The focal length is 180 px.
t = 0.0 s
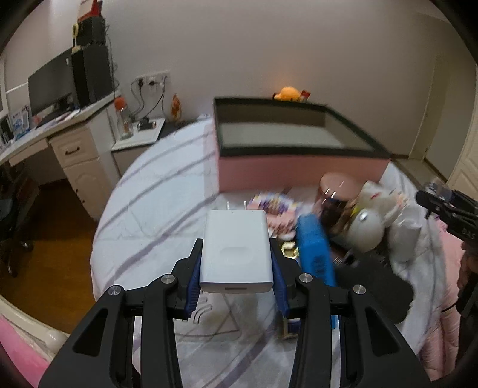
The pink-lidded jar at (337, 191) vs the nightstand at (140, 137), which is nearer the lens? pink-lidded jar
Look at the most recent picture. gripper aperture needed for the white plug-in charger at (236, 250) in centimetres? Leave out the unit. 3.7
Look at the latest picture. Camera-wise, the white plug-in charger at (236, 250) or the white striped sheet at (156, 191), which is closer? white plug-in charger
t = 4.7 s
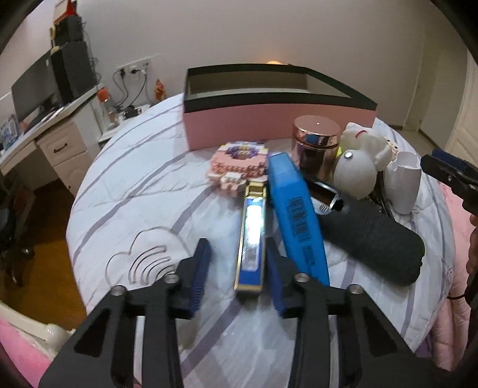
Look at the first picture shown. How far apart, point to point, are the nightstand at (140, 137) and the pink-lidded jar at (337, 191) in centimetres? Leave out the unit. 108.7
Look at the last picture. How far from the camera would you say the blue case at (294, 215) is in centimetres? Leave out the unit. 11.1
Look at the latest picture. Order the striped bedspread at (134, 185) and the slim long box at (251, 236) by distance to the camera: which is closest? slim long box
